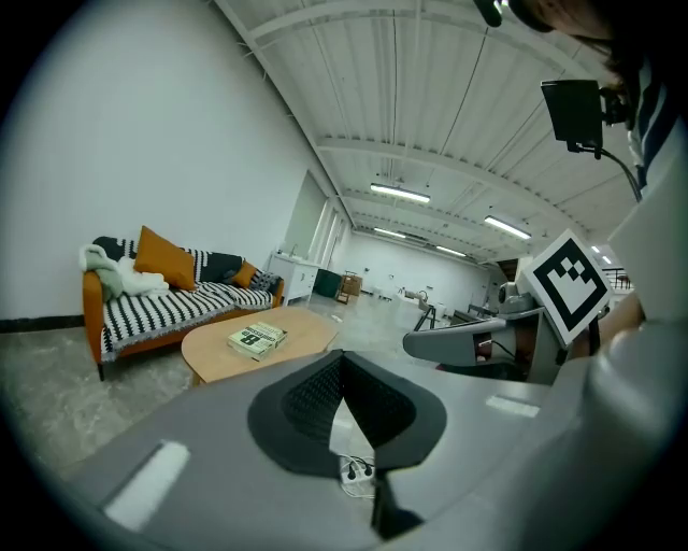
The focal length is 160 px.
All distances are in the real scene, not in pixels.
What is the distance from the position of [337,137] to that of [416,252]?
3.777 m

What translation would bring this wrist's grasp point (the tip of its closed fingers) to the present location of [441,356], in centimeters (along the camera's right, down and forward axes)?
(7.8, 2.1, 1.1)

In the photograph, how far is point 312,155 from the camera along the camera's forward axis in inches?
100.98

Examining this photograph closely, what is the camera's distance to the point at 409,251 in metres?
4.725

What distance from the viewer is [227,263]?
1.566 metres

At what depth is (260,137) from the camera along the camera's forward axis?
4.754 ft

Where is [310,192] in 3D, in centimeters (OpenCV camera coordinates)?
(-71.1, -171.2, 322.7)

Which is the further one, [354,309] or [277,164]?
[354,309]

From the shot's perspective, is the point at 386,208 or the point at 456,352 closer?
the point at 456,352

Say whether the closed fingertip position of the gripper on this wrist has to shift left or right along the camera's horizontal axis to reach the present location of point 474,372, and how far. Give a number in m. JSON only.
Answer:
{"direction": "right", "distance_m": 0.109}

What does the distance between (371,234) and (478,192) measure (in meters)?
3.119

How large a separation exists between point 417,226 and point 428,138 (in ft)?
10.341

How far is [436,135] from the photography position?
5.087 ft

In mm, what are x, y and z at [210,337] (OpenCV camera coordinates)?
(-552, 271, 534)

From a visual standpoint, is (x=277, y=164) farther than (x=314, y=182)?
No

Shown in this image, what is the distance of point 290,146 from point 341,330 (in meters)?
2.787

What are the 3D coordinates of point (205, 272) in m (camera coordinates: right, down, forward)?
(-1.332, 0.007, 1.297)

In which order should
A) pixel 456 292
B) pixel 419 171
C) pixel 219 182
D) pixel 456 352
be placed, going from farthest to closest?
pixel 456 292, pixel 419 171, pixel 219 182, pixel 456 352

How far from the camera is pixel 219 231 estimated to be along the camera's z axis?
144.5cm

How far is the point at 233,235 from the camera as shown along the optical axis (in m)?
1.636

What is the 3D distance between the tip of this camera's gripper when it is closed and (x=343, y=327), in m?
2.370

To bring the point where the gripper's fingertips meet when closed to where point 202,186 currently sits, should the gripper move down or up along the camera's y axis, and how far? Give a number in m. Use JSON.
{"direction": "up", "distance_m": 0.828}

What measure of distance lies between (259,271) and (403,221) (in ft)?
13.880

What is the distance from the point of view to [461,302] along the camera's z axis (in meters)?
4.477

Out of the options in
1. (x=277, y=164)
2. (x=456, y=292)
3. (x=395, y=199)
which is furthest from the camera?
(x=456, y=292)

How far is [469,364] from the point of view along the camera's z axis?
10.2 centimetres

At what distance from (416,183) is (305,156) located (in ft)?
7.046
